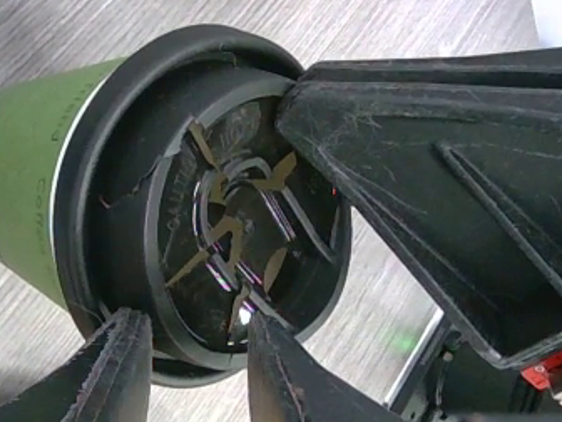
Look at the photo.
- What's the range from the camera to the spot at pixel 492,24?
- 19.7 inches from the camera.
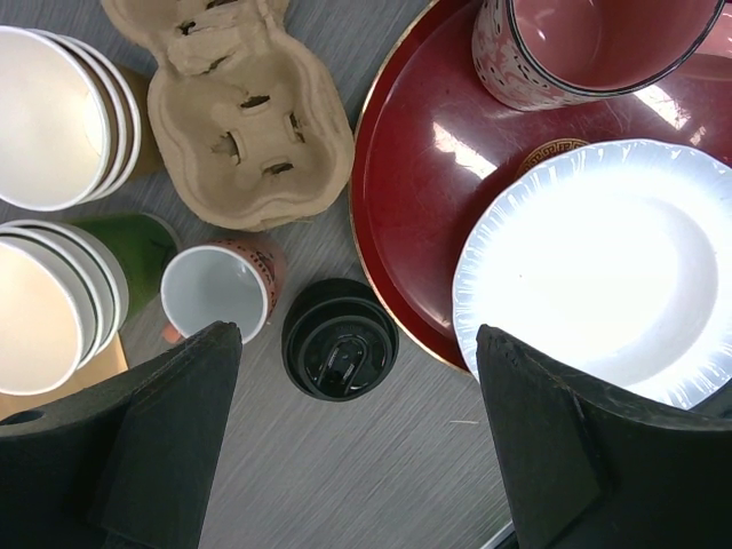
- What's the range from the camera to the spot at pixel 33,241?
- 9.0 inches from the camera.
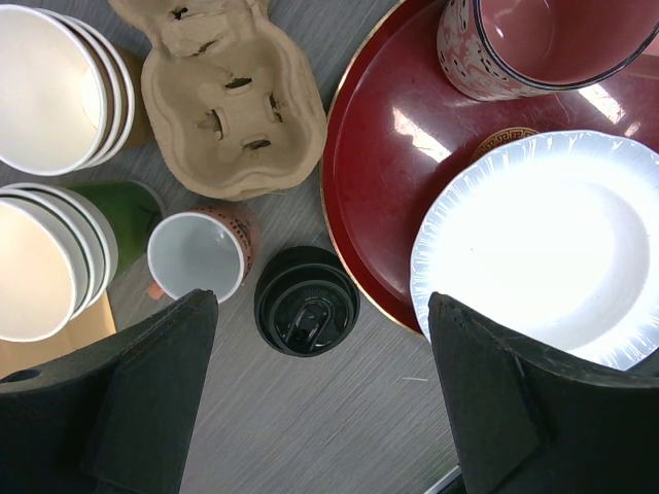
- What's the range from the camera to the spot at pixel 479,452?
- 4.0 inches from the camera.
